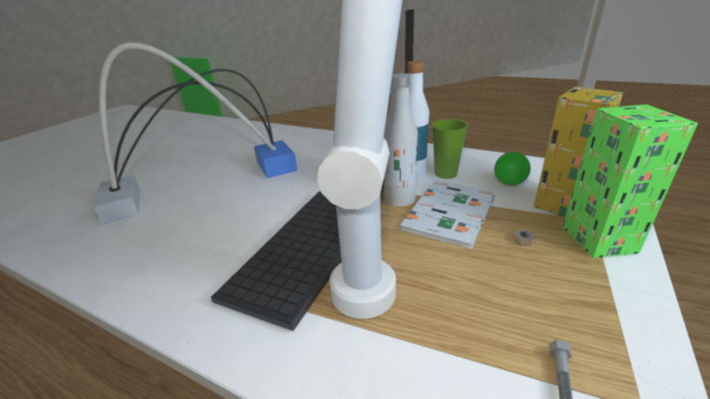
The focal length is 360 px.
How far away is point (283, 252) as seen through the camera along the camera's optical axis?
54.9 cm

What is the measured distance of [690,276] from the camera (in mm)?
1460

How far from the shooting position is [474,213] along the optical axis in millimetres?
621

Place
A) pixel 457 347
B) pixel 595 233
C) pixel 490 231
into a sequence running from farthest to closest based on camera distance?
1. pixel 490 231
2. pixel 595 233
3. pixel 457 347

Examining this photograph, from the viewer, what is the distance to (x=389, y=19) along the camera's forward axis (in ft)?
0.957

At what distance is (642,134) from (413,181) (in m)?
0.332

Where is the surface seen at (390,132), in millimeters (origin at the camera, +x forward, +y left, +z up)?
(607, -60, 113)

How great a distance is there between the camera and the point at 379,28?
29.2 cm

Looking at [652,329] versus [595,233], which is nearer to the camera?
[652,329]

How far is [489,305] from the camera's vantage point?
1.505ft

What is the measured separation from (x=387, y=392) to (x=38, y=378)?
57.96 inches

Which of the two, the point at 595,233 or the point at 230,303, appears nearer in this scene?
the point at 230,303

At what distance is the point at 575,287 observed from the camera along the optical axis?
47.5 cm

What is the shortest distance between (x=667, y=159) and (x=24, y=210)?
3.672 feet

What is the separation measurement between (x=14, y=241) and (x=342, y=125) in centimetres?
69.3

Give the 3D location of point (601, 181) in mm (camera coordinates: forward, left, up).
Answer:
(491, -337, 24)

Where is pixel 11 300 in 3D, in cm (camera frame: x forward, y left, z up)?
(156.9, 150.2, -44.2)

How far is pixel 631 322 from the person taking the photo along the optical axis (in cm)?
42.7

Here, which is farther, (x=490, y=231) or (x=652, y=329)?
(x=490, y=231)

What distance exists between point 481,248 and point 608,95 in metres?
0.296

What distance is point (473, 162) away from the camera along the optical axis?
2.683ft

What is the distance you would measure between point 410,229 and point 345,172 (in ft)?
0.911

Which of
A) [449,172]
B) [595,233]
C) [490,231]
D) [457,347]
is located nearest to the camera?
[457,347]
